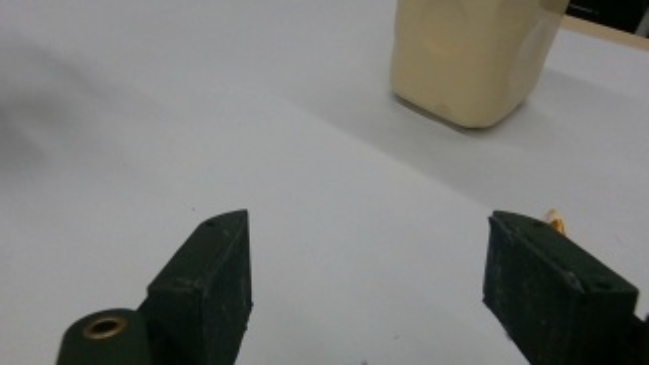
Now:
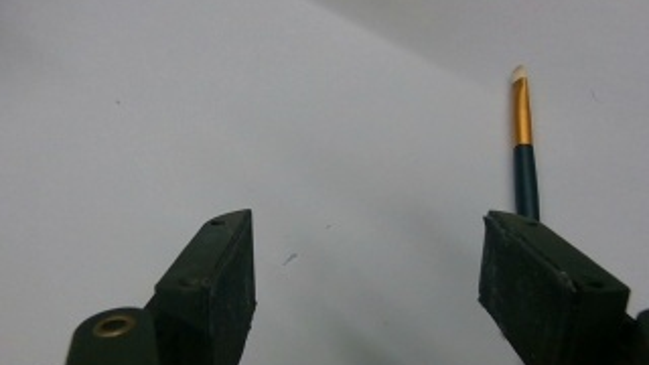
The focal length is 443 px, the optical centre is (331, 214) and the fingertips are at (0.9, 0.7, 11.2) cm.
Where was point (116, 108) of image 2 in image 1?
[190, 213]
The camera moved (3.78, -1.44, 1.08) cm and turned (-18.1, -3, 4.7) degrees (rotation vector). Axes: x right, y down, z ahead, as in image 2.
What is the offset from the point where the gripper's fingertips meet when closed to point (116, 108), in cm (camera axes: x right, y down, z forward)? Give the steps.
In image 1: (190, 213)
Lens distortion: small
Corrected for the turn = (190, 213) rotated by (18.1, 3, -4.7) degrees = (204, 81)
Parallax in x = 204 - 116 = 88 px
Pixels from centre = 204 - 331 = -127 px
Depth = (focal length * move right - pixels from centre * move ahead) / parallax = (443 * 3.78 - (-127) * 1.08) / 88 = (1674.54 - (-137.16)) / 88 = 1811.7 / 88 = 20.6 cm
Right of the camera = (x - centre x) * depth / focal length = (116 - 331) * 20.6 / 443 = -10.0 cm
Down from the camera = (y - centre y) * depth / focal length = (108 - 214) * 20.6 / 443 = -4.9 cm
From the fingertips = (right, down, depth) - fingertips = (-10.0, -4.9, 20.6) - (0.9, 0.7, 11.2) = (-10.9, -5.6, 9.4) cm
Would closing now pinch that exact spot? no
